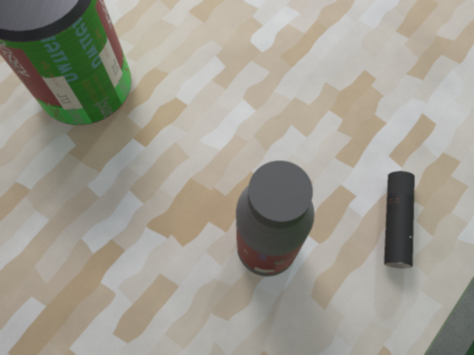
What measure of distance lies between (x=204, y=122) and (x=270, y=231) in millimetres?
155

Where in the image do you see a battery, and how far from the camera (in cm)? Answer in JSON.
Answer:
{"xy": [399, 220], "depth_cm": 31.7}

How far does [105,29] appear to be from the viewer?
0.30 meters

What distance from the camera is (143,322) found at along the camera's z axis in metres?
0.31

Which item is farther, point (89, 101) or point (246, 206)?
point (89, 101)

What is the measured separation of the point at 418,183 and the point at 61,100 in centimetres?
26.0

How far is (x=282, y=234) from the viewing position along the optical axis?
0.23 m

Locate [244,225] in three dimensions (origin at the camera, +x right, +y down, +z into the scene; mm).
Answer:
(4, 25, 243)

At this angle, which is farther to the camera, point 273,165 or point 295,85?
point 295,85

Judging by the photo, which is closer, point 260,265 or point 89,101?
point 260,265

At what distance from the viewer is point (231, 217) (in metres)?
0.34

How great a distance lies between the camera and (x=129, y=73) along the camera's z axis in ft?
1.21

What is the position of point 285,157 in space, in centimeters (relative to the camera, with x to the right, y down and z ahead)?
(3.6, -1.5, 35.3)

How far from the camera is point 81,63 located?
298mm

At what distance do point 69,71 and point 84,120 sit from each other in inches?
2.44

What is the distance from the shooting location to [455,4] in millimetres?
403

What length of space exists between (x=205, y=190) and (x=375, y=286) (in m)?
0.14

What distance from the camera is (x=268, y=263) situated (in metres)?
0.28
